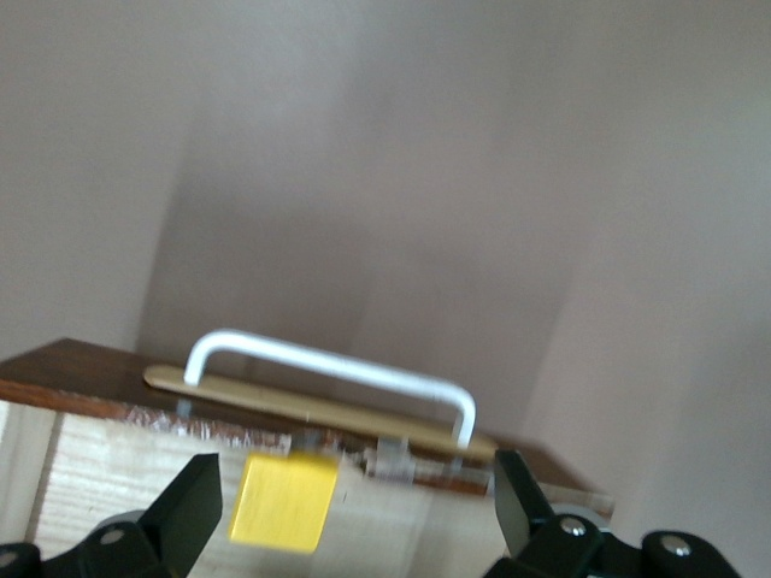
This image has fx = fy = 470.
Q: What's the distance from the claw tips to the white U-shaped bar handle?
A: 3.8 in.
